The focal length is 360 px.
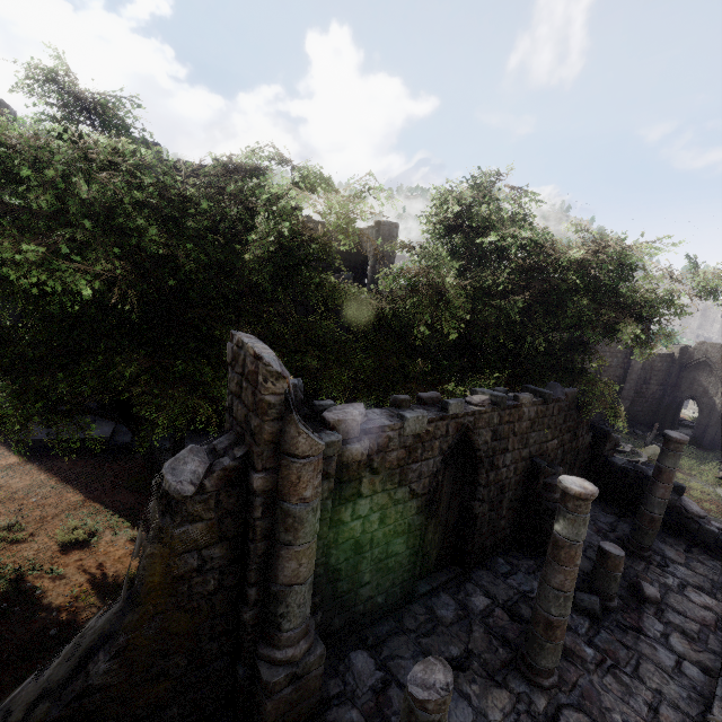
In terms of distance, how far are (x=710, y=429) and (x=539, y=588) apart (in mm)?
40735

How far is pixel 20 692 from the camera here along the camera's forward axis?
14.5 ft

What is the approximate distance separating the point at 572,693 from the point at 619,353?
35653 mm

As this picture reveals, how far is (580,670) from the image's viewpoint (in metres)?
7.19

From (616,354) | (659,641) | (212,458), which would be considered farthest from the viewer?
(616,354)

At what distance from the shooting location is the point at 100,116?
28.2 feet

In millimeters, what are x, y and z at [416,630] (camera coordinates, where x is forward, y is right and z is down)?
(7648, 1183, 5700)

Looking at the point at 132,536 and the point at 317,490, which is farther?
the point at 132,536

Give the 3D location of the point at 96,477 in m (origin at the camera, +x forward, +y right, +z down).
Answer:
(13.13, -9.62, 4.25)

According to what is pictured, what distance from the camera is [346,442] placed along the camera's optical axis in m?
5.95

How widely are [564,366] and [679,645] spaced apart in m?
8.03

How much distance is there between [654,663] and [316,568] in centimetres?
779

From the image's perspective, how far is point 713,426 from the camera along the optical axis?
34.2 meters

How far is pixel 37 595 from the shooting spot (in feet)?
27.2

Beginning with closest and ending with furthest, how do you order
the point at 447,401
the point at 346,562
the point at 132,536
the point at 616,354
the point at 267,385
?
the point at 267,385
the point at 346,562
the point at 447,401
the point at 132,536
the point at 616,354

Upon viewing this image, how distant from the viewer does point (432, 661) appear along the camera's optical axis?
187 inches

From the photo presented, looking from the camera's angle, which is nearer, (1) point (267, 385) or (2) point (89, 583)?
(1) point (267, 385)

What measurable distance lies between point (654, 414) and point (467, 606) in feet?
130

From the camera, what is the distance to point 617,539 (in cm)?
1196

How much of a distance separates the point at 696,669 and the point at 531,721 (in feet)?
14.7

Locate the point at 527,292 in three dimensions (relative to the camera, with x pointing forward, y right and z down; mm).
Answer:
(10453, 4818, -1976)

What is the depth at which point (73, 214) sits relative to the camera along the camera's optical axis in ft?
19.7

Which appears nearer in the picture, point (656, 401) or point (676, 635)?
point (676, 635)
